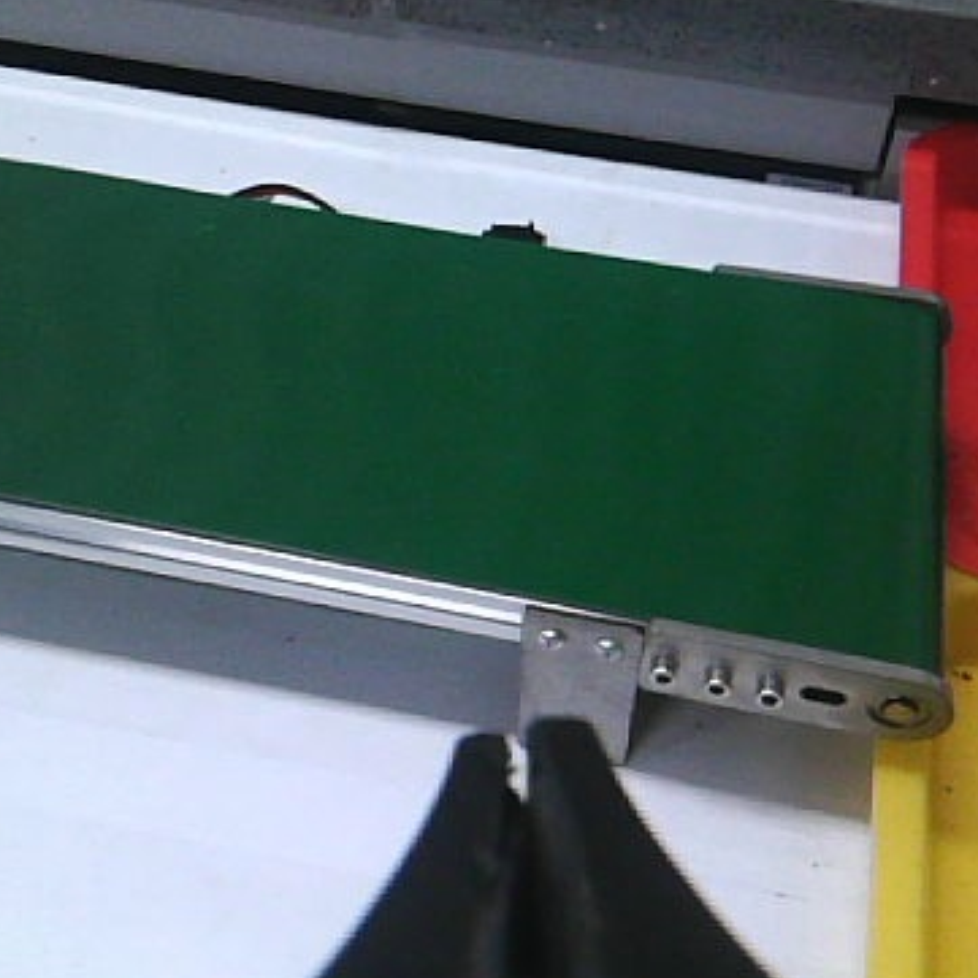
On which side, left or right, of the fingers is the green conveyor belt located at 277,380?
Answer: left
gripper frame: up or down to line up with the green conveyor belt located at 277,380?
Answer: down
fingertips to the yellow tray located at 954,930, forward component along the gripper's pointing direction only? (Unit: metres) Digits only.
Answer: 0.203
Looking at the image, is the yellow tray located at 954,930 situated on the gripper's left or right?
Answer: right
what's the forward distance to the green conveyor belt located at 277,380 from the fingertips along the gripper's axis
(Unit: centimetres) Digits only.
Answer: 29.6
